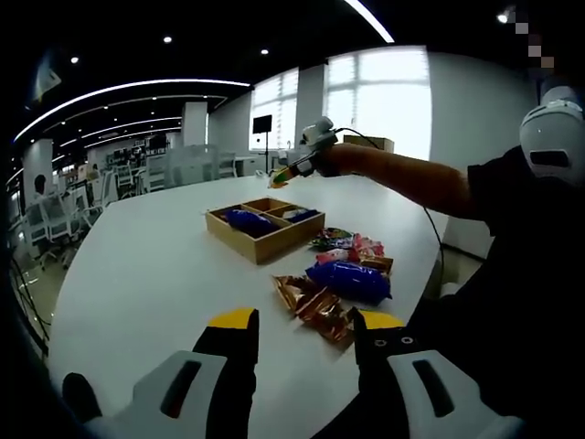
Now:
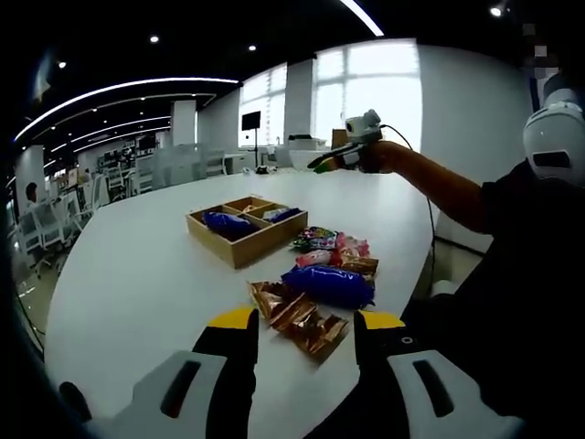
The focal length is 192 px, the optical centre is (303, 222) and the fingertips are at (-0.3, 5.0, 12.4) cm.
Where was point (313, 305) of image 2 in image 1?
[335, 297]
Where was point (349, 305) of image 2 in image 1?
[369, 298]
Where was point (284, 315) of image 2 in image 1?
[309, 307]
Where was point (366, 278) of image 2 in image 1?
[383, 275]
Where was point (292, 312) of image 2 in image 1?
[317, 303]
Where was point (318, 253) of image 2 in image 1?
[337, 252]
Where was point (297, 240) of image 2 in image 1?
[316, 240]
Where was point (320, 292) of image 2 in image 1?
[342, 286]
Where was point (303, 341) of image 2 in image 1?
[328, 330]
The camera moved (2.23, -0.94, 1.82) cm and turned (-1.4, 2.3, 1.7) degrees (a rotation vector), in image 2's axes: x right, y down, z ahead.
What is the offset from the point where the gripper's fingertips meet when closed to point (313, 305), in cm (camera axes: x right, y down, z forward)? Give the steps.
Same point in image 1: (335, 297)
Lens distortion: too large to triangulate
Depth ≈ 20.5 cm
Right of the camera ≈ 1.1 cm
Down from the camera ≈ 9.5 cm
From the fingertips = (right, down, depth) - fingertips = (1.1, 9.5, 20.5) - (-0.3, 5.0, 12.4) = (1.4, 4.5, 8.1) cm
If I closed now, would that point be between the fingertips? no
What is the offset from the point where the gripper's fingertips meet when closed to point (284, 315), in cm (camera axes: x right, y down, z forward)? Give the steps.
Same point in image 1: (309, 307)
Lens distortion: too large to triangulate
Depth ≈ 19.1 cm
Right of the camera ≈ -2.0 cm
Down from the camera ≈ 10.2 cm
From the fingertips = (right, down, depth) - fingertips = (-2.0, 10.2, 19.1) - (-0.3, 5.0, 12.4) = (-1.7, 5.2, 6.7) cm
If I closed now, would that point be between the fingertips? no
